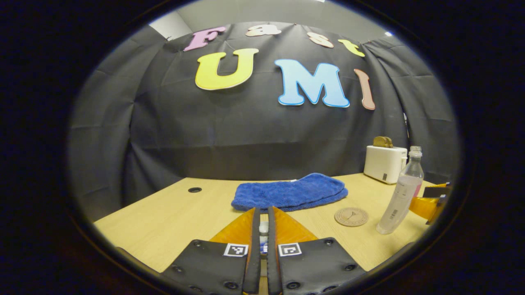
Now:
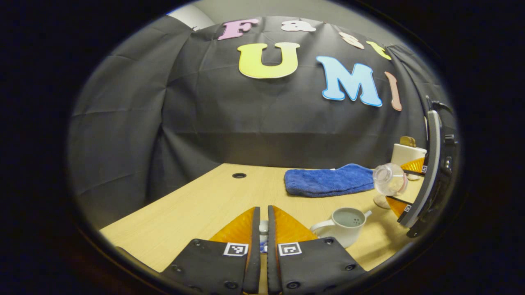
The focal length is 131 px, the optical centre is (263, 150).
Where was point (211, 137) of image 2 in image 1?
[171, 152]
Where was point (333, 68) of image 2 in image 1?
[293, 71]
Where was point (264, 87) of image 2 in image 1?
[218, 99]
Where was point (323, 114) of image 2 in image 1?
[280, 122]
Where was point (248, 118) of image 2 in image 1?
[203, 131]
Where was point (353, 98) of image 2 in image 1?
[314, 101]
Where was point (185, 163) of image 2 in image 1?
[152, 177]
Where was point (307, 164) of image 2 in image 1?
[267, 176]
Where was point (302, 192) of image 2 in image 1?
[245, 208]
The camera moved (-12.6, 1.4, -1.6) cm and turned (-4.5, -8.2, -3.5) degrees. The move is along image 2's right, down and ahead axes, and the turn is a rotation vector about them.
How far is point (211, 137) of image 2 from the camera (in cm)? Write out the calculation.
In image 1: (171, 152)
Lens distortion: too large to triangulate
Depth ≈ 66.1 cm
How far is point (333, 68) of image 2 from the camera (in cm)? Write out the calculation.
In image 1: (293, 71)
Lens distortion: too large to triangulate
Depth ≈ 51.7 cm
